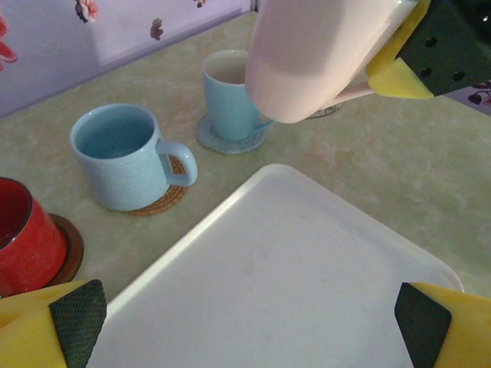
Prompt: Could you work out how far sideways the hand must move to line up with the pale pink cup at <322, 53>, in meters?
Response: The TCP must translate sideways to align with the pale pink cup at <322, 53>, by 0.040 m to the right.

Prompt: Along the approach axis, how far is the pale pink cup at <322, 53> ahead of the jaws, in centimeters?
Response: Looking down the gripper's axis, the fingertips are behind the pale pink cup at <322, 53> by 11.4 cm.

